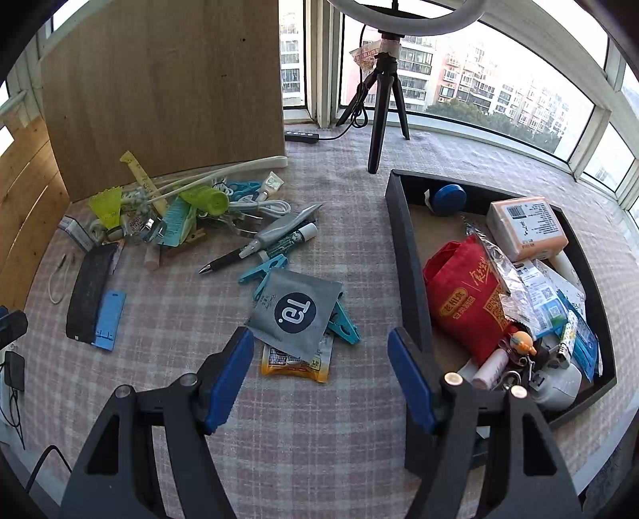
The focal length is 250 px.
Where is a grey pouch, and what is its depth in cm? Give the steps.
Pixel: (289, 317)
Opposite edges: (276, 348), (307, 275)
Size in the image = sqrt((307 - 276)**2 + (348 - 275)**2) = 79 px
Real size ~ 7.1 cm
Distance = focal length * real size / size in the image = 250 * 7.1 / 79 = 22.5 cm
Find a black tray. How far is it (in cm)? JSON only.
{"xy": [407, 186], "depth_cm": 28.5}
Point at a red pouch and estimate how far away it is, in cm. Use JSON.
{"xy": [462, 285], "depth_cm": 19.7}
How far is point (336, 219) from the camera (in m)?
0.292
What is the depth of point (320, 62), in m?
0.313
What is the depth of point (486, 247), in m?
0.210
